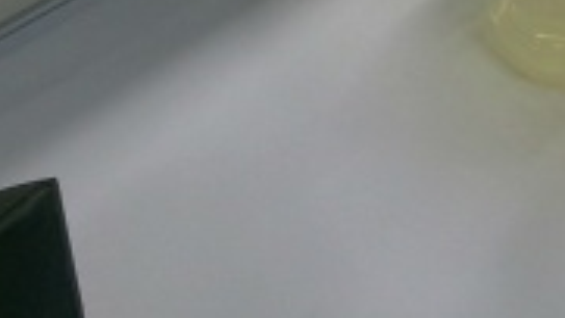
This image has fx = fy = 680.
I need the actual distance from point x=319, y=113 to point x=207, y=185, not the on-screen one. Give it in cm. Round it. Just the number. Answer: 3
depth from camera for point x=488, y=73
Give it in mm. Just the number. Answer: 180
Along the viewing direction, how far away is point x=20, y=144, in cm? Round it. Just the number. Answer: 18
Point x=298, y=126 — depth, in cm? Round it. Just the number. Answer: 17
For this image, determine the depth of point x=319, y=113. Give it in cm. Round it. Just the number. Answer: 18
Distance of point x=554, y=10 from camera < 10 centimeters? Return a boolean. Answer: False
